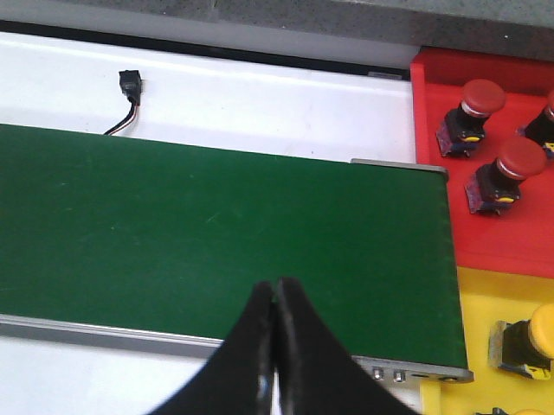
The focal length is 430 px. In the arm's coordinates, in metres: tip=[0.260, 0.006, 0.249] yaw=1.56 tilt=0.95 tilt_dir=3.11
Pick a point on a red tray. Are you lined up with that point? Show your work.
Red tray: pixel (514, 241)
Going straight down, the gripper lands at: (279, 406)
Error right in the picture ~ 0.213 m
Error up in the picture ~ 0.141 m
Picture right, in the arm's axes = (cos(yaw), sin(yaw)) = (cos(1.56), sin(1.56)) = (0.011, 1.000)
Picture up, in the arm's axes = (-sin(yaw), cos(yaw)) = (-1.000, 0.011)
Move = error right * picture right + error up * picture up = 0.213 * (0.011, 1.000) + 0.141 * (-1.000, 0.011) = (-0.139, 0.215) m
Goal = tip + move = (0.260, 0.006) + (-0.139, 0.215) = (0.121, 0.221) m
Length of the move = sqrt((-0.139)**2 + 0.215**2) = 0.256 m
Lined up (within 0.02 m)? 0.256 >= 0.02, so no
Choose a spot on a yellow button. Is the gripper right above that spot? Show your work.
Yellow button: pixel (541, 324)
Going straight down, the gripper lands at: (279, 406)
Error right in the picture ~ 0.170 m
Error up in the picture ~ 0.046 m
Picture right, in the arm's axes = (cos(yaw), sin(yaw)) = (cos(1.56), sin(1.56)) = (0.011, 1.000)
Picture up, in the arm's axes = (-sin(yaw), cos(yaw)) = (-1.000, 0.011)
Move = error right * picture right + error up * picture up = 0.170 * (0.011, 1.000) + 0.046 * (-1.000, 0.011) = (-0.044, 0.171) m
Goal = tip + move = (0.260, 0.006) + (-0.044, 0.171) = (0.216, 0.177) m
Length of the move = sqrt((-0.044)**2 + 0.171**2) = 0.177 m
Lined up (within 0.02 m)? 0.177 >= 0.02, so no
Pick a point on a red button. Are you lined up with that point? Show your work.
Red button: pixel (483, 95)
Going straight down, the gripper lands at: (279, 406)
Error right in the picture ~ 0.179 m
Error up in the picture ~ 0.240 m
Picture right, in the arm's axes = (cos(yaw), sin(yaw)) = (cos(1.56), sin(1.56)) = (0.011, 1.000)
Picture up, in the arm's axes = (-sin(yaw), cos(yaw)) = (-1.000, 0.011)
Move = error right * picture right + error up * picture up = 0.179 * (0.011, 1.000) + 0.240 * (-1.000, 0.011) = (-0.238, 0.182) m
Goal = tip + move = (0.260, 0.006) + (-0.238, 0.182) = (0.022, 0.188) m
Length of the move = sqrt((-0.238)**2 + 0.182**2) = 0.300 m
Lined up (within 0.02 m)? 0.300 >= 0.02, so no
